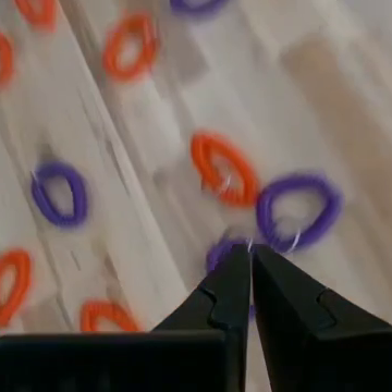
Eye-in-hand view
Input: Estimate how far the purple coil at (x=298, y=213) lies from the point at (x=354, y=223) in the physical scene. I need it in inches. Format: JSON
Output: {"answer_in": 1.4}
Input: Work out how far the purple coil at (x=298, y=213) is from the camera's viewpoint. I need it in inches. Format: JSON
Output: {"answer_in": 8.9}
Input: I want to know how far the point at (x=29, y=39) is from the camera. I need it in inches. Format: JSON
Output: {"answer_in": 13.1}
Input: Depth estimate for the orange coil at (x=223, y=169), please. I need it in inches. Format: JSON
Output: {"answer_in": 9.7}
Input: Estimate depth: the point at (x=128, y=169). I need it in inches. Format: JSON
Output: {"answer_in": 10.8}
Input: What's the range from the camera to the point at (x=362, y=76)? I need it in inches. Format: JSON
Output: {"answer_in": 9.1}
